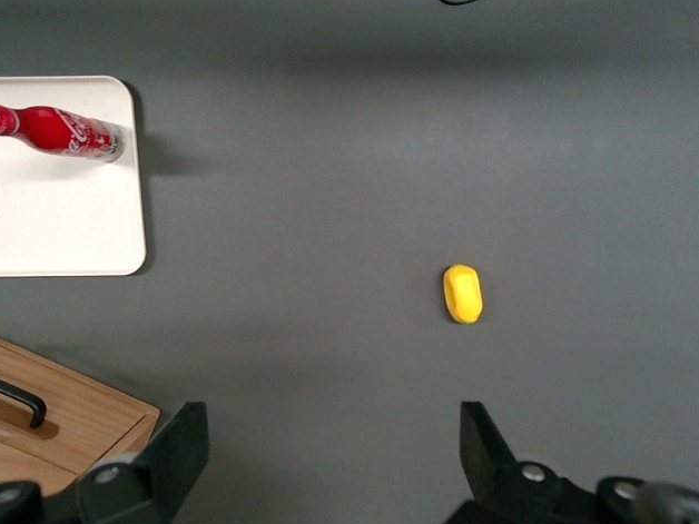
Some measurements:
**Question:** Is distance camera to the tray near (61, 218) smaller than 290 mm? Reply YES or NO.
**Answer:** NO

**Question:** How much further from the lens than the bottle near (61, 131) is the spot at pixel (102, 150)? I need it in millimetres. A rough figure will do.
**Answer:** 75

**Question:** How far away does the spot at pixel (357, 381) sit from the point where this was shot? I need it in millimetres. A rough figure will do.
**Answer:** 628

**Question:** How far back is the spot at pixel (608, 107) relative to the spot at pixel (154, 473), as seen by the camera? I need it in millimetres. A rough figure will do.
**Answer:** 459

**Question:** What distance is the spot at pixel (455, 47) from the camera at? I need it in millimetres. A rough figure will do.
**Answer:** 559

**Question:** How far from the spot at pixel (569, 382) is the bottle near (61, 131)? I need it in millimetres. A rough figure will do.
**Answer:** 730

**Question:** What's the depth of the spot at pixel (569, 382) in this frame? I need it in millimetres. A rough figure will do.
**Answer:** 623

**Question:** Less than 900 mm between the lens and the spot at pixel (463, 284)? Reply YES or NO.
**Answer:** YES

